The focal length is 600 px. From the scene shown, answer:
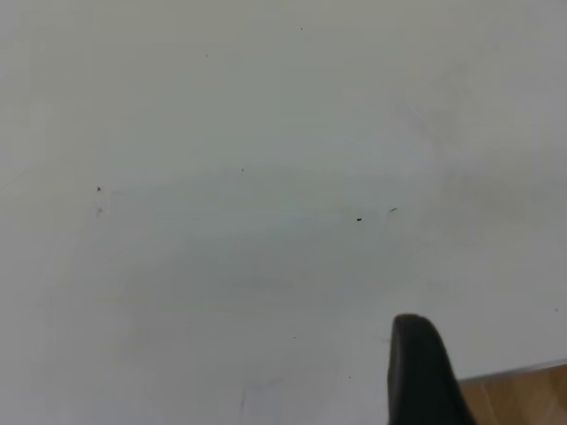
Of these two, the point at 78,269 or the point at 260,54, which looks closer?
the point at 78,269

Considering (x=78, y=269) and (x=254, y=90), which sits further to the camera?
(x=254, y=90)

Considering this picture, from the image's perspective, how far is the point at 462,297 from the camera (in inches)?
17.18

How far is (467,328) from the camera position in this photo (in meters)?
0.425

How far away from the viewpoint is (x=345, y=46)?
1.810 feet

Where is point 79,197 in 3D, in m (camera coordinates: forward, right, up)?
(0.487, -0.164, 0.012)

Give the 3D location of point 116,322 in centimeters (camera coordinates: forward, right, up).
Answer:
(43.6, -12.1, -8.0)

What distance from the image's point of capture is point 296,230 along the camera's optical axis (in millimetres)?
467

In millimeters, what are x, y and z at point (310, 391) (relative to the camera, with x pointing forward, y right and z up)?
(409, 18, -123)

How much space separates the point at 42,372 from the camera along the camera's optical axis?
0.422 m

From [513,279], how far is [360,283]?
11.2 cm

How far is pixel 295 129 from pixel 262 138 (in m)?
0.029

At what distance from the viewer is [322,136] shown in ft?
1.663

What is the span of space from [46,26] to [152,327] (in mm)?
321

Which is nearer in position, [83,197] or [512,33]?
[83,197]

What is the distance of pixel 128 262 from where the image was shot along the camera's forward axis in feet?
1.504

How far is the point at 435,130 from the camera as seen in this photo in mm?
505

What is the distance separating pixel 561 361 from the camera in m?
0.413

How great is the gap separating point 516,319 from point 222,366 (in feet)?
0.692

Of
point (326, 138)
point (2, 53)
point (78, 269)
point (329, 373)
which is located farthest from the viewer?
point (2, 53)

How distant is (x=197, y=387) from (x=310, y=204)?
163 millimetres

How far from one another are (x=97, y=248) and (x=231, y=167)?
0.406 feet

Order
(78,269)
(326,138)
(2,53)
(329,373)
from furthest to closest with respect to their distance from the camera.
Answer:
1. (2,53)
2. (326,138)
3. (78,269)
4. (329,373)
